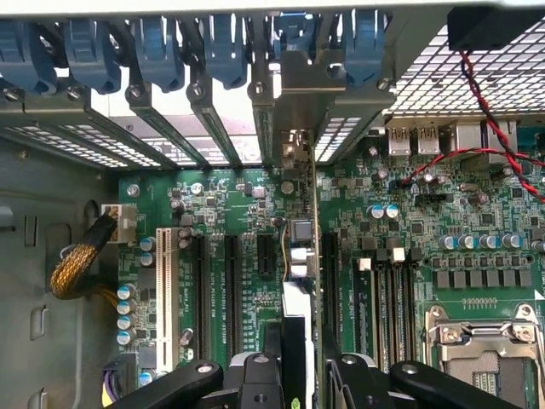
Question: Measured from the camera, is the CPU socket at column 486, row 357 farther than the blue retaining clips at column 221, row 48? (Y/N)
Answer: Y.

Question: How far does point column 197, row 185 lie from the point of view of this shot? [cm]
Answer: Roughly 21.9 cm.

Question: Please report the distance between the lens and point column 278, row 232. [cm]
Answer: Roughly 21.6 cm.

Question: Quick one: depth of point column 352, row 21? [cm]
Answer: Roughly 9.4 cm.

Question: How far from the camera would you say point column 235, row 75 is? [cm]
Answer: Roughly 10.2 cm.

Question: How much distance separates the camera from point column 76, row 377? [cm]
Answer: Roughly 18.1 cm.

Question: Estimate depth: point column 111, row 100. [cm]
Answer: Roughly 11.5 cm.

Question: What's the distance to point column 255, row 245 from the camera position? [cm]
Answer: Roughly 21.7 cm.

